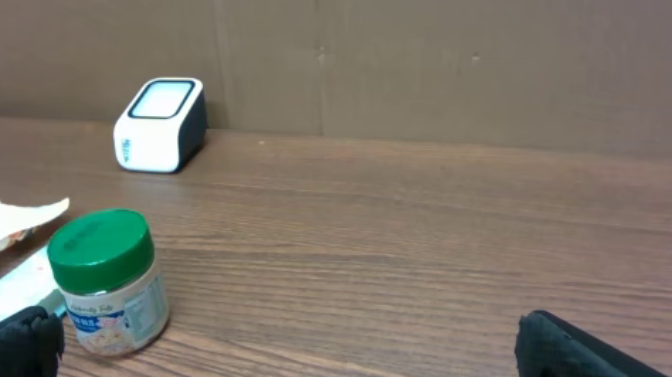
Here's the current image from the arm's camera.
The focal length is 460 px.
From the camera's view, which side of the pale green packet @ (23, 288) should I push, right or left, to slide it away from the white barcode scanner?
right
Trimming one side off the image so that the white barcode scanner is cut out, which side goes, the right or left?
left
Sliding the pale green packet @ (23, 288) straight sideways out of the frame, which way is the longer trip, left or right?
right
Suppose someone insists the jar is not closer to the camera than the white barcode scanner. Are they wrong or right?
wrong
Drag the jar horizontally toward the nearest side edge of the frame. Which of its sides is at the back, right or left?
right
